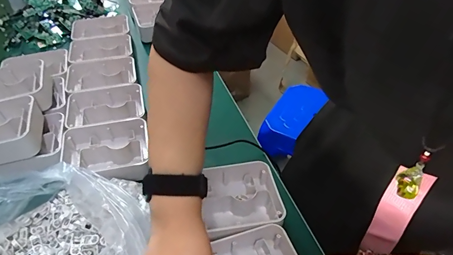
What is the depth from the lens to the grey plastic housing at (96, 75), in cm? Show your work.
Edges: (66, 79), (135, 68)
True span parallel to the image plane ≈ 13.3 cm
Span in pixels = √((135 - 66)² + (79 - 68)²) = 70 px
Focal length ≈ 330 px
Distance from the camera = focal length · true span / span in pixels = 330 · 13.3 / 70 = 62.7 cm
